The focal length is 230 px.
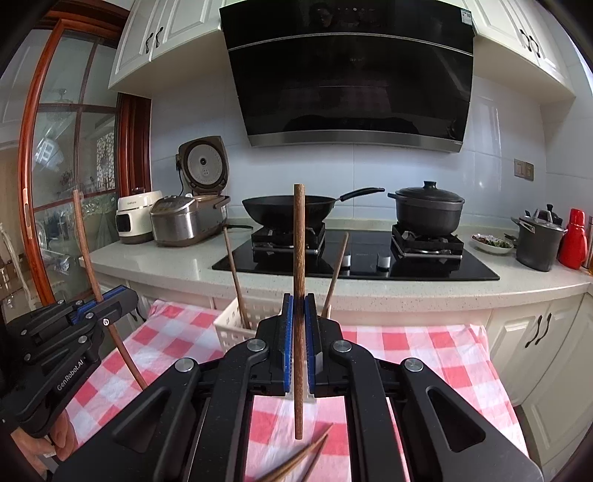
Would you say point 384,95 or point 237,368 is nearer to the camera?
point 237,368

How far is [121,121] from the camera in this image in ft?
2.983

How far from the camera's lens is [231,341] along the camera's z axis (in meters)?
0.283

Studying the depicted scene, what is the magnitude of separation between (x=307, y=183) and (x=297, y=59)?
21.26 inches

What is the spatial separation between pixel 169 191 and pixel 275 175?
26.02 inches

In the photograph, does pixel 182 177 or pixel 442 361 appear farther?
pixel 182 177

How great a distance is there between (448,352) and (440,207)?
38.4cm

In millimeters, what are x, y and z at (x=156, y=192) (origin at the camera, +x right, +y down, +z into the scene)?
(-669, -250, 911)

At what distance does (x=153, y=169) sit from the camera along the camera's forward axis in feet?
3.735

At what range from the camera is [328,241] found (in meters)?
0.803

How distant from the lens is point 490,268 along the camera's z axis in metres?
0.496

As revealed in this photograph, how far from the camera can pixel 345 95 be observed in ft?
2.239

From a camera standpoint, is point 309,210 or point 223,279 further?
point 309,210

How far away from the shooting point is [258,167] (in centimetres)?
101.2

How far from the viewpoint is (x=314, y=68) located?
2.036 ft

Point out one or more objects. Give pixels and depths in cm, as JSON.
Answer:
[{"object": "black pot", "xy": [426, 208], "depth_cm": 56.5}, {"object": "white counter", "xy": [408, 286], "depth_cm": 46.5}]

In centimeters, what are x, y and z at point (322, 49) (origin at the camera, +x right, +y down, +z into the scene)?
(8.3, -66.0, 56.1)

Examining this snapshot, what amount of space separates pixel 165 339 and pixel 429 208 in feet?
2.484
